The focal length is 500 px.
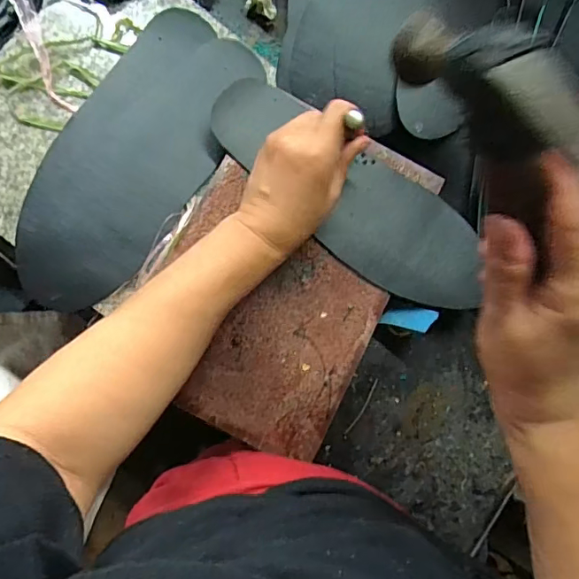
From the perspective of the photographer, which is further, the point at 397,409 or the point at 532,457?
the point at 397,409

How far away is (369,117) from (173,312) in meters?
0.258

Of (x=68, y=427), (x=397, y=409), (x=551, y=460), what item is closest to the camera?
(x=551, y=460)

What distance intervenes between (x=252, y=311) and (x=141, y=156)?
0.169m

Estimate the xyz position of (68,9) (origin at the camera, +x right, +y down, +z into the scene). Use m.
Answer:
(-0.200, -0.253, 0.450)

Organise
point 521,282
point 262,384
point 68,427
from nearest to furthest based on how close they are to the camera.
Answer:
point 521,282 < point 68,427 < point 262,384

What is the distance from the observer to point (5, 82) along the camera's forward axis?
0.428m

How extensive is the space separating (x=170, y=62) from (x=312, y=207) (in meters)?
0.211

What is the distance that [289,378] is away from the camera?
40.6 cm

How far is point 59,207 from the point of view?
41.5 cm

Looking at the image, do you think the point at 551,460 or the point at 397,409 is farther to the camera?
the point at 397,409

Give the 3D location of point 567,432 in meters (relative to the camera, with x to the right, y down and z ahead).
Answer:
(0.144, 0.074, 0.258)

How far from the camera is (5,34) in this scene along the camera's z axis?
441mm

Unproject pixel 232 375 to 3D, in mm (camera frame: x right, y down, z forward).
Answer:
(-46, 70, 402)

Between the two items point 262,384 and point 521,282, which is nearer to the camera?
point 521,282

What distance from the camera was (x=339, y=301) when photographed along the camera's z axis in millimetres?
420

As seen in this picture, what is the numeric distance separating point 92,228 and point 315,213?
0.635 feet

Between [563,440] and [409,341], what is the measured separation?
0.209 m

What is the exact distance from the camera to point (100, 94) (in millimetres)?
434

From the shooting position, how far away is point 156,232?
1.404 ft

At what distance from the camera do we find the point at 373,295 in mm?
424

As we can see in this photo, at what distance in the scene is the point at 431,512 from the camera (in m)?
0.442

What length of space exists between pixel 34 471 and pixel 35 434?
34mm
